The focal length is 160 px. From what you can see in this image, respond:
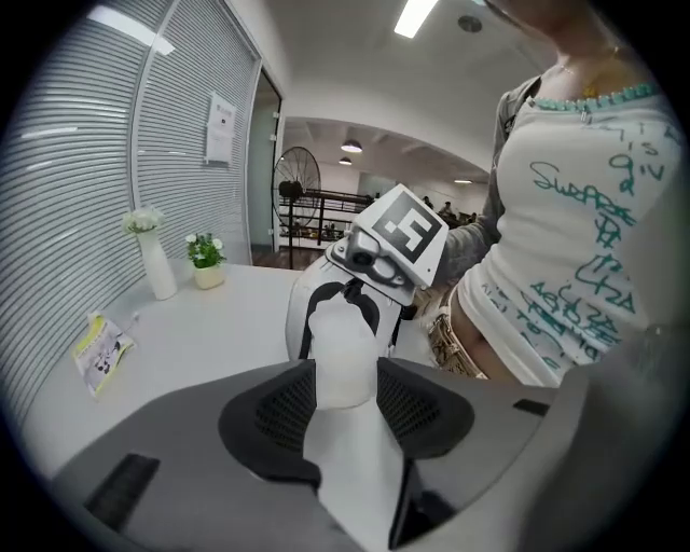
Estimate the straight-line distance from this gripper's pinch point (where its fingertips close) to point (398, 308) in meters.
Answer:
0.054

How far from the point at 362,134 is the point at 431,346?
3644mm

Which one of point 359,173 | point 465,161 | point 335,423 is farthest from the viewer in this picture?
point 359,173

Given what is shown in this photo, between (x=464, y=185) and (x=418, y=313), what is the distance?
5.617 m

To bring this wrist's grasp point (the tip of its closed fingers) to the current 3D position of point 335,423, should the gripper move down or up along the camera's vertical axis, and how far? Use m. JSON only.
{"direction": "down", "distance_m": 0.211}

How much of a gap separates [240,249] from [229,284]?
1226 mm

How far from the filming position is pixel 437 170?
3490 millimetres

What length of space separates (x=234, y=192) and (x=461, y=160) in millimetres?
3689

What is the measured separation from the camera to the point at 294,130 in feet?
7.308

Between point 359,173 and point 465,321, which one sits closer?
point 465,321

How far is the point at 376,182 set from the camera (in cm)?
369.1

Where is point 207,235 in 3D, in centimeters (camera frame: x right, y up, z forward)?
(-51.5, 15.0, 48.5)

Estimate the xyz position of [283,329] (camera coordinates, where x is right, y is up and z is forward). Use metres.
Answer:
(-0.170, -0.144, 0.407)

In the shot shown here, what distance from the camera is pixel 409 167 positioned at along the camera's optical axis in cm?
346.0

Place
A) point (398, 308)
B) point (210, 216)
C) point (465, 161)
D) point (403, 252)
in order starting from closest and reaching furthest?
point (403, 252) < point (398, 308) < point (210, 216) < point (465, 161)

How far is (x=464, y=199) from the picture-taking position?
3920mm

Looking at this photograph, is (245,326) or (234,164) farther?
(234,164)

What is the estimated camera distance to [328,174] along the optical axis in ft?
11.652

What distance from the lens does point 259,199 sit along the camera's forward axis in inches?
84.44

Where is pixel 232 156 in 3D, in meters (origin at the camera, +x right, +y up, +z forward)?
(-0.973, 1.017, 1.028)

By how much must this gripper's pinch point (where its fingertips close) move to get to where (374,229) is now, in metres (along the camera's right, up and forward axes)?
(0.013, 0.088, 0.008)

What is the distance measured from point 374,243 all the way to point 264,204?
8.798 ft

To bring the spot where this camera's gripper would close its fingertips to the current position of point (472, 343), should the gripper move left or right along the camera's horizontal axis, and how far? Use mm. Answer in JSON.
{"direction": "right", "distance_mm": 120}

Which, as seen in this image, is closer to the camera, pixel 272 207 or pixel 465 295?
pixel 465 295

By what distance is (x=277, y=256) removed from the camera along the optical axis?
8.483 feet

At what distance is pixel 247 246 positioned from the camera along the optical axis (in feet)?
5.460

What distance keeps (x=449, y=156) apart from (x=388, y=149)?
57.12 inches
